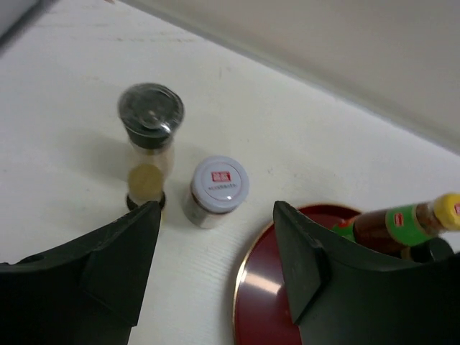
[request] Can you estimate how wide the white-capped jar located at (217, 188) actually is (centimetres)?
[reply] 5.7 cm
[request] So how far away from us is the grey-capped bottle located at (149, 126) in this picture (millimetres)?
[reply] I'd say 262 mm.
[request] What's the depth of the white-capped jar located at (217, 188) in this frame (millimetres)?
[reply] 295 mm or so.
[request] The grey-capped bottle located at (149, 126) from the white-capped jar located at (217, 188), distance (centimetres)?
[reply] I'd say 9.3 cm.
